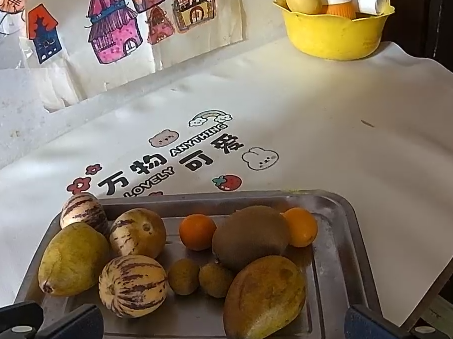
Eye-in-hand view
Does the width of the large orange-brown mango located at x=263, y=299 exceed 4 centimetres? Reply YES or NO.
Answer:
YES
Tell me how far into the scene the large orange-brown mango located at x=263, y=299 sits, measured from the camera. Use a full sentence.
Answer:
Judging by eye, the large orange-brown mango located at x=263, y=299 is 24.2 centimetres from the camera.
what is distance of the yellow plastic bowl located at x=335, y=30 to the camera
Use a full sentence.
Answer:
The estimated depth of the yellow plastic bowl located at x=335, y=30 from the camera is 51.6 centimetres.
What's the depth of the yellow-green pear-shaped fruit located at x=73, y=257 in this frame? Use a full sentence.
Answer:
Looking through the camera, the yellow-green pear-shaped fruit located at x=73, y=257 is about 28.6 centimetres away.
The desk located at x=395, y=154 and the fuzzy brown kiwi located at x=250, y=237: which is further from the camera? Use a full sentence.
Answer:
Ranking the desk located at x=395, y=154 and the fuzzy brown kiwi located at x=250, y=237 by depth, the farther comes out as the desk.
